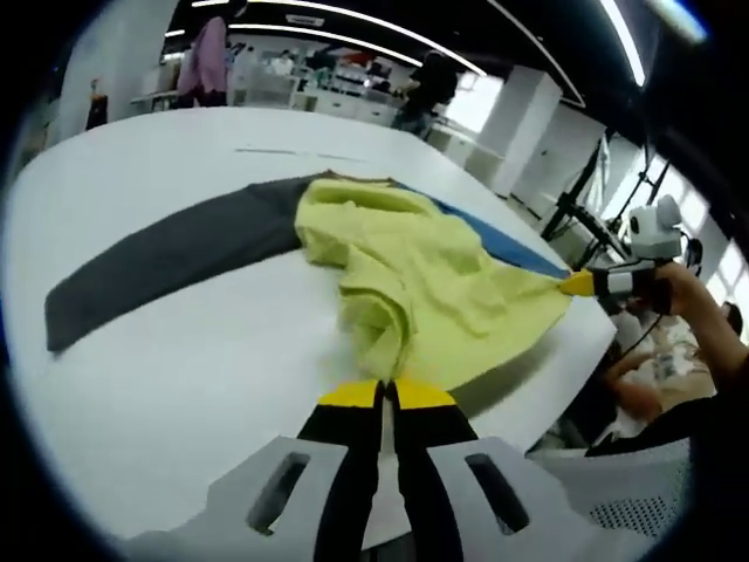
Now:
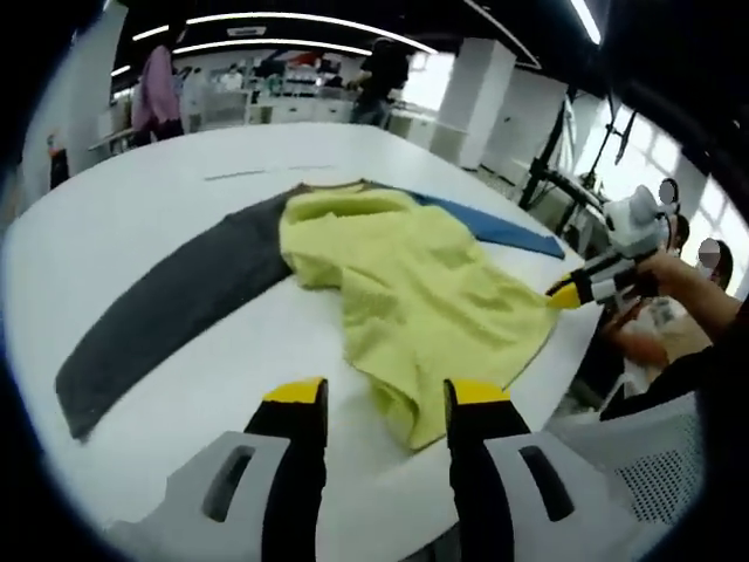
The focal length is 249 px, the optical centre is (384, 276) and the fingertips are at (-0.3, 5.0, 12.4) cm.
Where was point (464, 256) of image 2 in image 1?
[473, 266]
